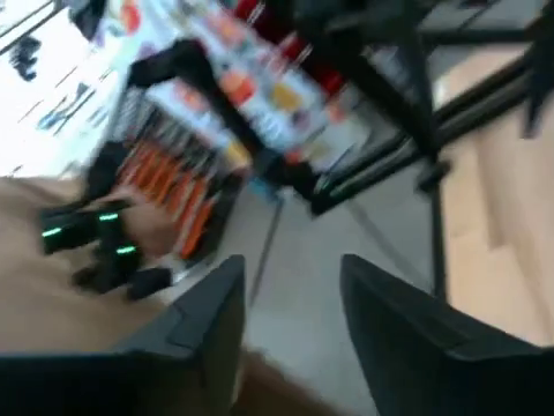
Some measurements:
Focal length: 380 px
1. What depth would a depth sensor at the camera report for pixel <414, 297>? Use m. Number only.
0.077
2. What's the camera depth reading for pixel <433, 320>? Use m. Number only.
0.067
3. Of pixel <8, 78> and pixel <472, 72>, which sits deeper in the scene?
pixel <8, 78>
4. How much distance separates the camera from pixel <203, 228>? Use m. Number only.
3.253
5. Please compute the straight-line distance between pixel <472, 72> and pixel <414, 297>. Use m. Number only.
0.668
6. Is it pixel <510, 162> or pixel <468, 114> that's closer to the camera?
pixel <510, 162>
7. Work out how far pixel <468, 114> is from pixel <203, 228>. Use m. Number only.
2.854
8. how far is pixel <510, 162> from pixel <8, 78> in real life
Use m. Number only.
3.307
